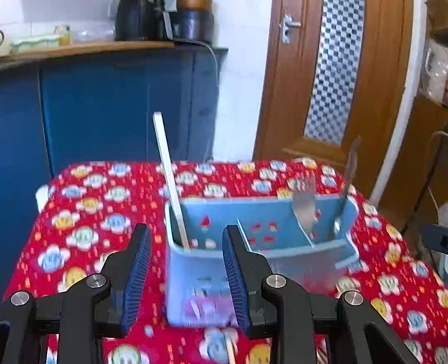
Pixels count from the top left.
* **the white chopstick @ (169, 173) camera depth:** 20.7cm
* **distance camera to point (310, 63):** 134.1cm
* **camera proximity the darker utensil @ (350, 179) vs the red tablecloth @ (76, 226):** The darker utensil
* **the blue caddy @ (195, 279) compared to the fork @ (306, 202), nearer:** The blue caddy
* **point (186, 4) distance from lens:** 121.7cm
